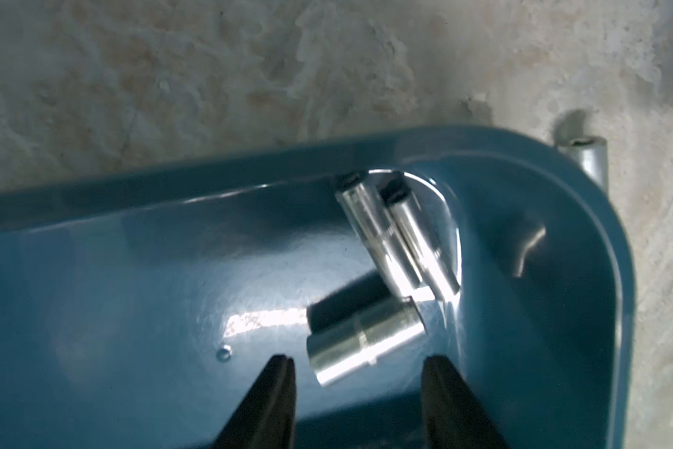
### How deep is the short socket @ (x=365, y=337) relative to the fingertips, in the gripper's pointing direction?
~2.9 cm.

### sideways offset the short socket @ (x=365, y=337) vs gripper
0.2 cm right.

